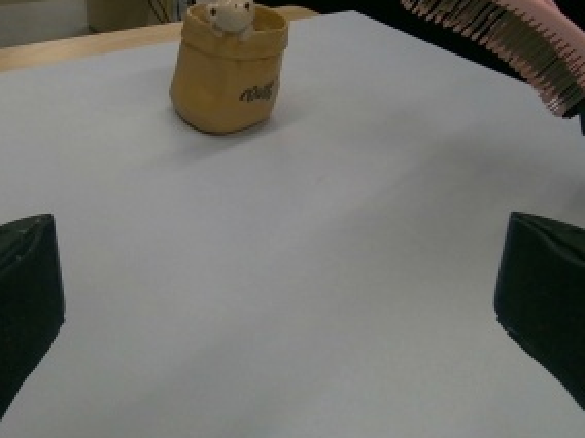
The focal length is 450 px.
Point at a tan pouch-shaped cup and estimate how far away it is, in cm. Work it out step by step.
Position in the image: (225, 75)
Endpoints: (177, 58), (279, 77)
Size in the image = √((279 − 177)² + (77 − 58)²) = 104 px
Real size ≈ 7.6 cm
Distance = focal length × real size / size in the image = 450 × 7.6 / 104 = 32.9 cm
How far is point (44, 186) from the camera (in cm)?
27.1
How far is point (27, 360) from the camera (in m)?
0.077
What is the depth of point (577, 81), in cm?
23.9
